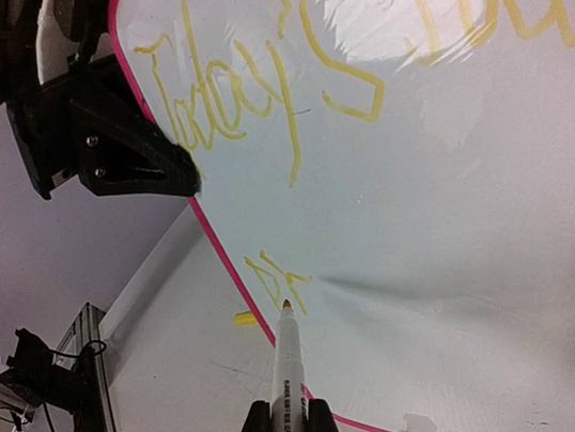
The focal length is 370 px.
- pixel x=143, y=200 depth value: 0.611 m
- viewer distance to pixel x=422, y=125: 0.098 m
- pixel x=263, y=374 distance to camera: 0.312 m
